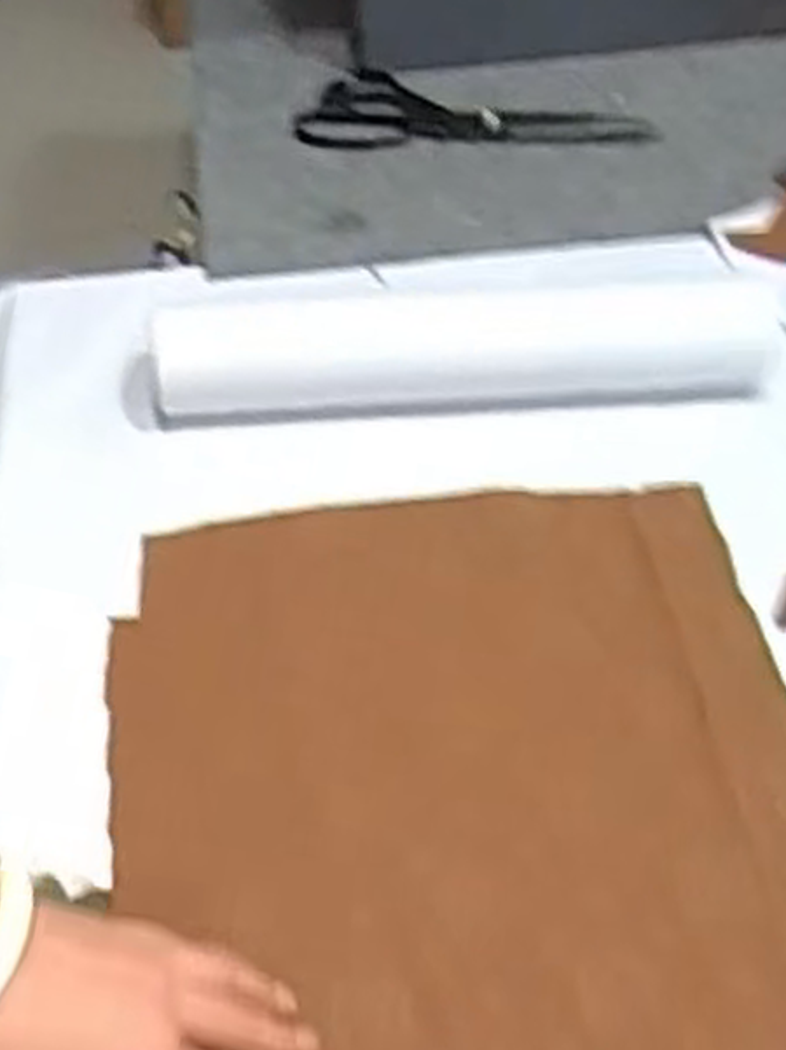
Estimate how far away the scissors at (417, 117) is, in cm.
100.0
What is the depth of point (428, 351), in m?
0.819
